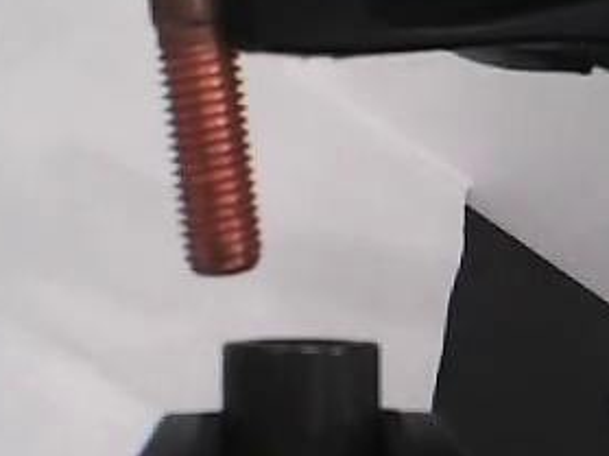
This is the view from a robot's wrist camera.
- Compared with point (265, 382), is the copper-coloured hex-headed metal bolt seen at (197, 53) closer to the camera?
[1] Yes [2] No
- 2
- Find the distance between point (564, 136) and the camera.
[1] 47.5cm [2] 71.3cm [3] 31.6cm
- 2
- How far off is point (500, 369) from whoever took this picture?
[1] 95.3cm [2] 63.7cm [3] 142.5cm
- 2
